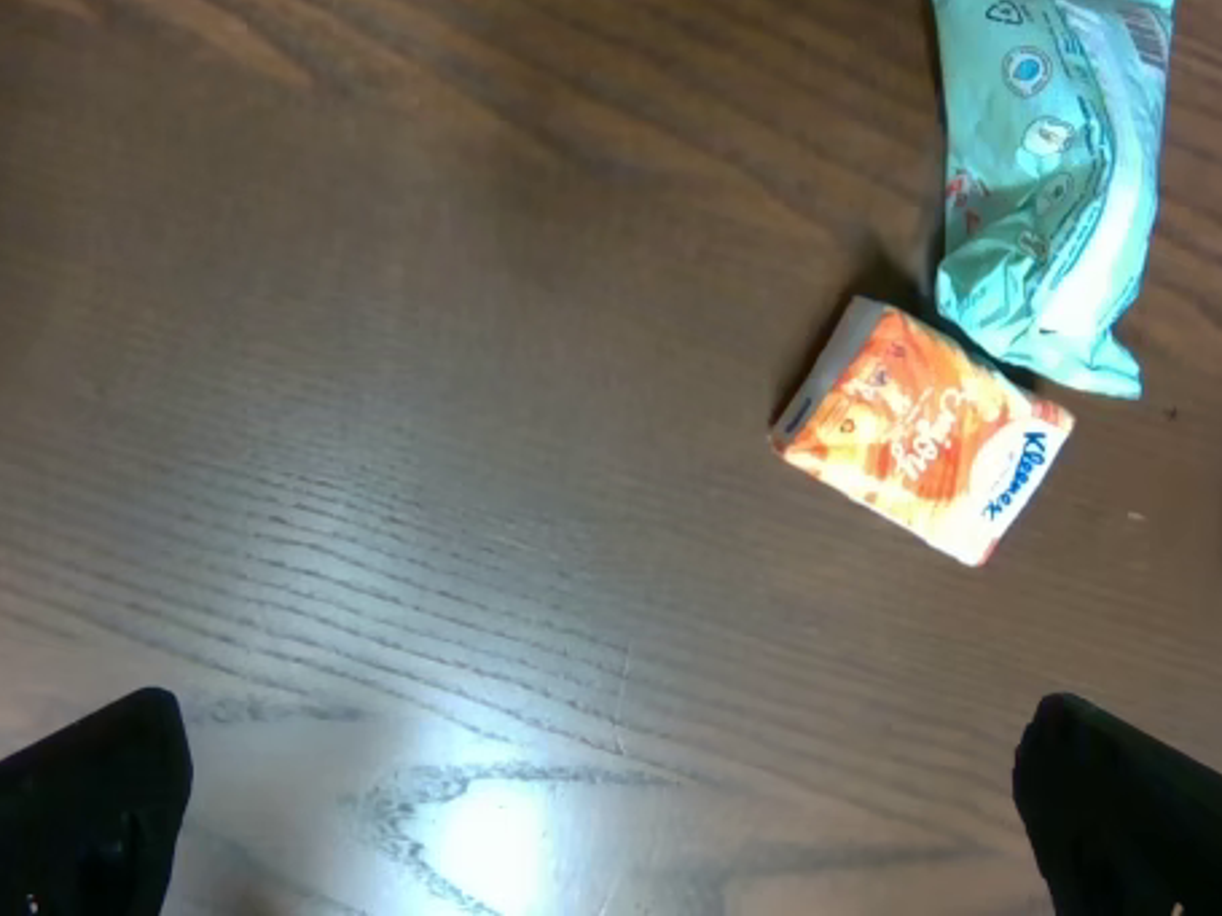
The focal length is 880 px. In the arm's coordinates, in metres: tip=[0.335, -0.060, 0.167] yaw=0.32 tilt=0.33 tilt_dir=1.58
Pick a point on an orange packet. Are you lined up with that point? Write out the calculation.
Orange packet: at (909, 428)
Where the gripper would land: (533, 463)
Error right in the picture: about 0.105 m
Error up in the picture: about 0.016 m
Picture right, in the arm's axes = (cos(yaw), sin(yaw)) = (cos(0.32), sin(0.32)) = (0.949, 0.315)
Picture up, in the arm's axes = (-sin(yaw), cos(yaw)) = (-0.315, 0.949)
Move = error right * picture right + error up * picture up = 0.105 * (0.949, 0.315) + 0.016 * (-0.315, 0.949) = (0.095, 0.048) m
Target = tip + move = (0.335, -0.060) + (0.095, 0.048) = (0.430, -0.012) m
Length of the move = sqrt(0.095^2 + 0.048^2) = 0.106 m
Lined up (within 0.02 m)? 0.106 >= 0.02, so no
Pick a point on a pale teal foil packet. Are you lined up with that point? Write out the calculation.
Pale teal foil packet: at (1054, 52)
Where the gripper would land: (533, 463)
Error right in the picture: about 0.136 m
Error up in the picture: about 0.117 m
Picture right, in the arm's axes = (cos(yaw), sin(yaw)) = (cos(0.32), sin(0.32)) = (0.949, 0.315)
Picture up, in the arm's axes = (-sin(yaw), cos(yaw)) = (-0.315, 0.949)
Move = error right * picture right + error up * picture up = 0.136 * (0.949, 0.315) + 0.117 * (-0.315, 0.949) = (0.092, 0.154) m
Target = tip + move = (0.335, -0.060) + (0.092, 0.154) = (0.427, 0.094) m
Length of the move = sqrt(0.092^2 + 0.154^2) = 0.179 m
Lined up (within 0.02 m)? 0.179 >= 0.02, so no
